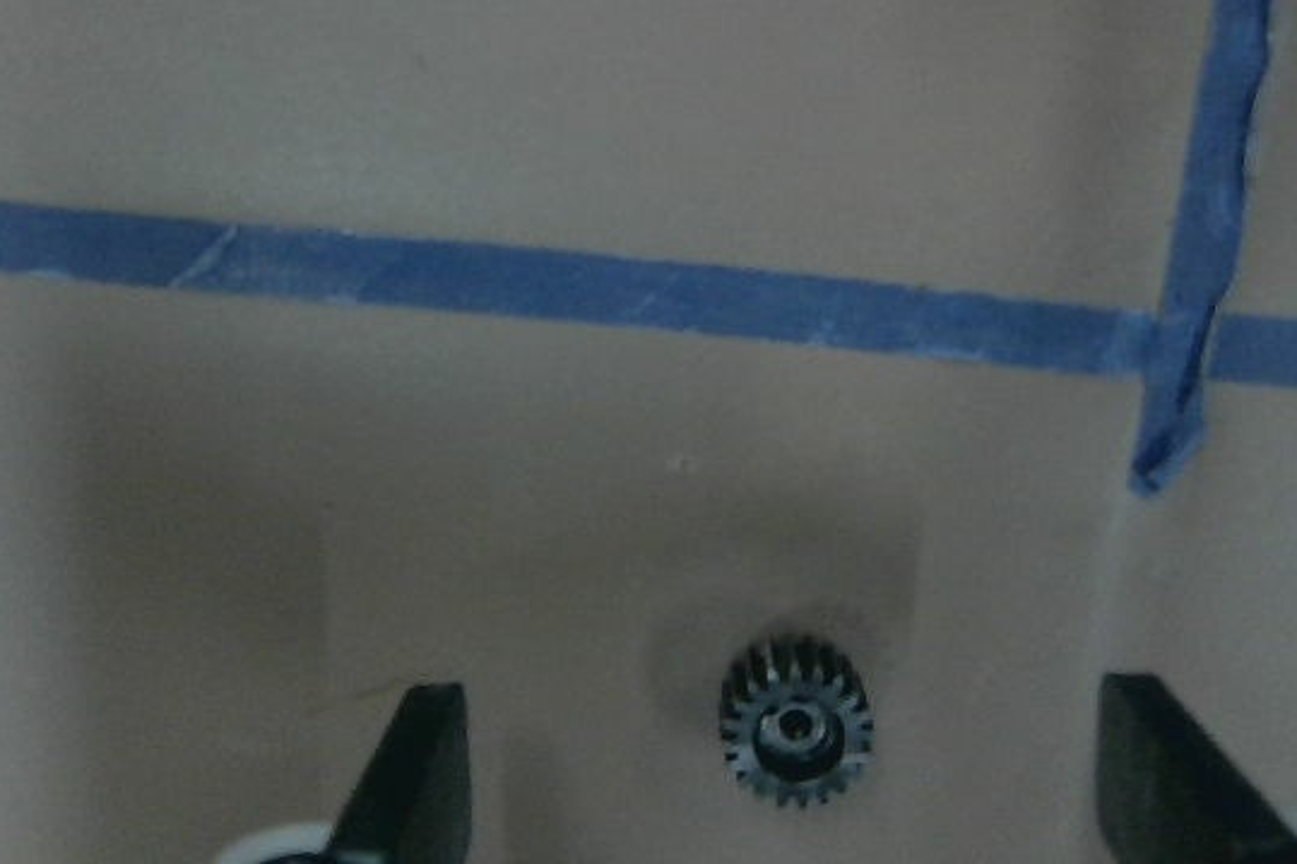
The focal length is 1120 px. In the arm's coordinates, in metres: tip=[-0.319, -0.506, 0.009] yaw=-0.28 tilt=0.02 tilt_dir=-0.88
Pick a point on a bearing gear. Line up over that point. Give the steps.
Bearing gear: pixel (797, 720)
Spot straight below the gripper: (776, 710)
Error right in the picture ≈ 0.003 m
Error up in the picture ≈ -0.002 m
Picture right, in the arm's axes = (cos(yaw), sin(yaw)) = (cos(-0.28), sin(-0.28)) = (0.961, -0.276)
Picture up, in the arm's axes = (-sin(yaw), cos(yaw)) = (0.276, 0.961)
Move = error right × picture right + error up × picture up = 0.003 × (0.961, -0.276) + (-0.002) × (0.276, 0.961) = (0.002, -0.003) m
Target = tip + move = (-0.319, -0.506) + (0.002, -0.003) = (-0.317, -0.509) m
Distance to move = √(0.002² + (-0.003)²) = 0.004 m
Lined up before the move (within 0.02 m)? 0.004 < 0.02, so yes
